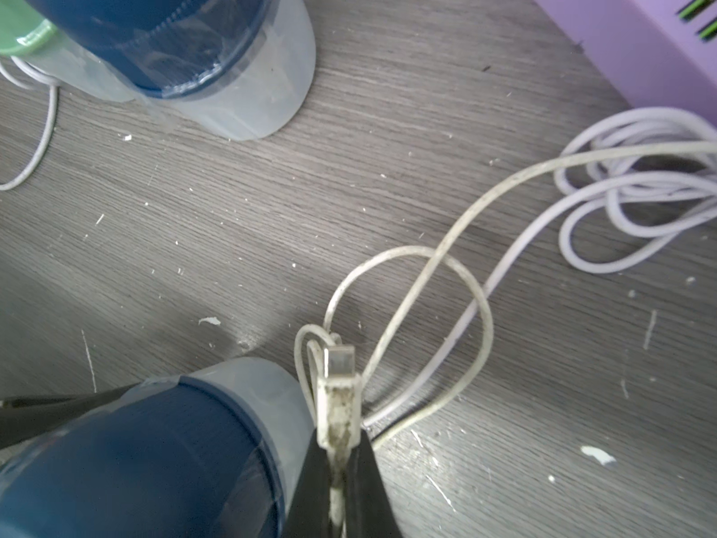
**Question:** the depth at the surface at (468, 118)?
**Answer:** The surface at (468, 118) sits about 15.4 cm away.

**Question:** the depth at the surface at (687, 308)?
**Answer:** The surface at (687, 308) sits about 13.2 cm away.

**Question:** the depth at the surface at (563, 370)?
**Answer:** The surface at (563, 370) sits about 14.2 cm away.

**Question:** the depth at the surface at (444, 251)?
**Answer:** The surface at (444, 251) sits about 15.3 cm away.

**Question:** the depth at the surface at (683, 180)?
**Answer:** The surface at (683, 180) sits about 12.0 cm away.

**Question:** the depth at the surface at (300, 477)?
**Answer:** The surface at (300, 477) sits about 7.2 cm away.

